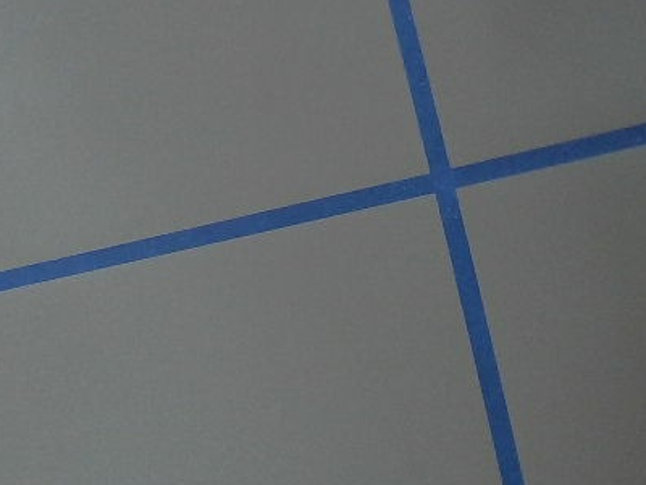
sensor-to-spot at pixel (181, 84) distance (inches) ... 14.9
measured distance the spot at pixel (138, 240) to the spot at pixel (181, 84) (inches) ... 3.3
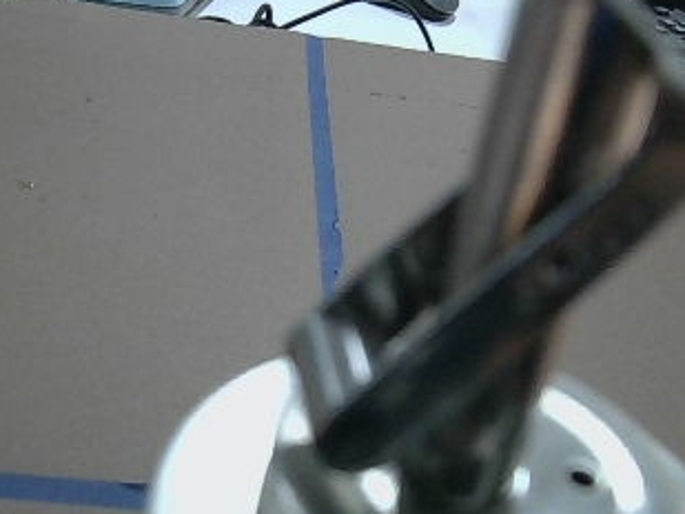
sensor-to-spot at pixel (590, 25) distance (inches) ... 6.2
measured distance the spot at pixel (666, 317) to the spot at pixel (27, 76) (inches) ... 13.0
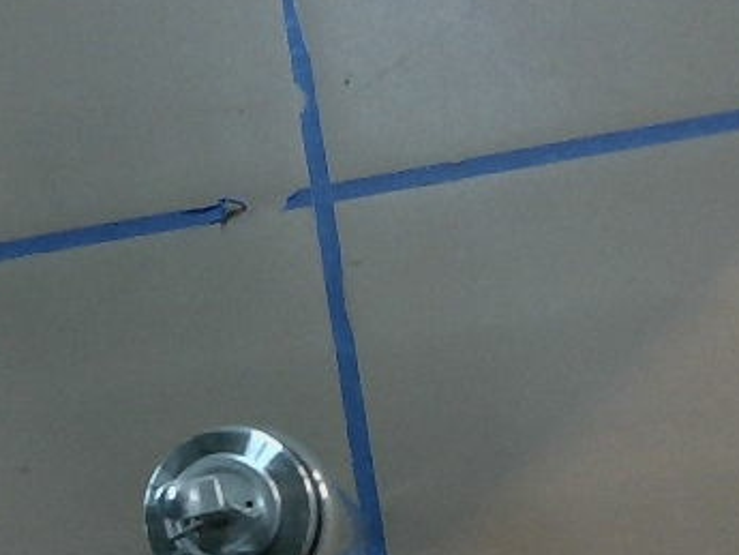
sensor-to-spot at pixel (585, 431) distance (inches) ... 17.8
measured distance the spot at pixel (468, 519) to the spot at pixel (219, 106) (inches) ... 9.4
